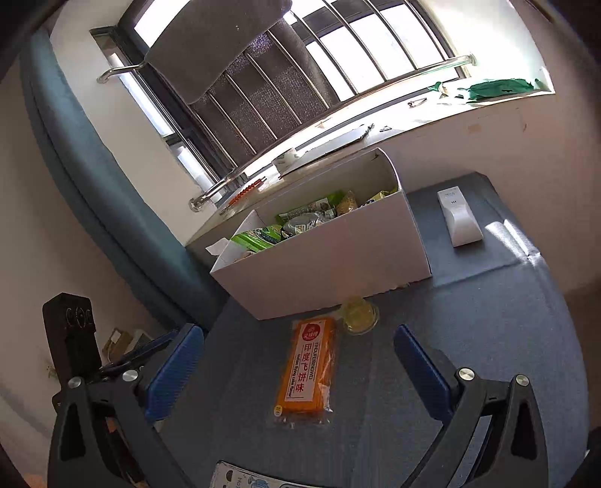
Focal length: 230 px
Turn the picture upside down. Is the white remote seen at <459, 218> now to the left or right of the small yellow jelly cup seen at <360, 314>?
left

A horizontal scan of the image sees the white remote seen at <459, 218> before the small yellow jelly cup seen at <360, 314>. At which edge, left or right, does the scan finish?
left

